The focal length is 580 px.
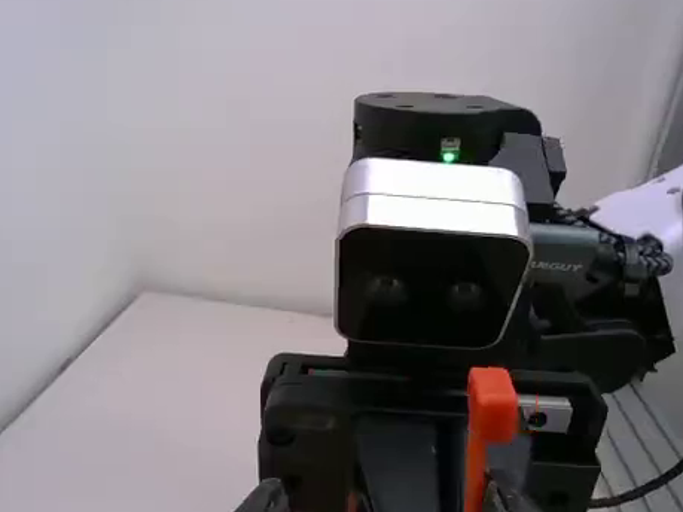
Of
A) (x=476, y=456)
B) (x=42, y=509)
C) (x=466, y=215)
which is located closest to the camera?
(x=476, y=456)

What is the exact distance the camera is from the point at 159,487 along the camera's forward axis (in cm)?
58.5

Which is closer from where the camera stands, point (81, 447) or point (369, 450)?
point (369, 450)

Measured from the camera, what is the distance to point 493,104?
228 millimetres

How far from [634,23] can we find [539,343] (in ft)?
2.488

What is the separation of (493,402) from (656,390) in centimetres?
98.6

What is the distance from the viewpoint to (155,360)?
2.650ft

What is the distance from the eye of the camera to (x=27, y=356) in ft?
2.316

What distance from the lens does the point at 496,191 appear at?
0.129 m

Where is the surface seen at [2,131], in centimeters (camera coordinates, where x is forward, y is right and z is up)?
(62.8, -34.8, 12.7)

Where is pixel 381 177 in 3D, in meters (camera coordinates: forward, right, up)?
(0.131, 0.009, 0.017)

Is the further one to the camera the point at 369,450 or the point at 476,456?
the point at 369,450

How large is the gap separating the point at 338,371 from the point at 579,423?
0.075 meters

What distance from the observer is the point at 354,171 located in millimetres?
135

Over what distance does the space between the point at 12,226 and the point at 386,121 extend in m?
0.578

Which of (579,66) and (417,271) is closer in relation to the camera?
(417,271)

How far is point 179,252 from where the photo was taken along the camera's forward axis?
98.7cm

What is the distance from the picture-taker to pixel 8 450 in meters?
0.613

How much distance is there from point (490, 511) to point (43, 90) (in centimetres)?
74.2

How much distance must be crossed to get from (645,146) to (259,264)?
0.635 metres

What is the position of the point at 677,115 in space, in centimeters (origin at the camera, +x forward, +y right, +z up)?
(80.4, 47.9, 20.1)

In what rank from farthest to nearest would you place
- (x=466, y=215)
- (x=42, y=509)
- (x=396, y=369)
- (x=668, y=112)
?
1. (x=668, y=112)
2. (x=42, y=509)
3. (x=396, y=369)
4. (x=466, y=215)

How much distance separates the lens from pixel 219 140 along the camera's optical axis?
915 millimetres
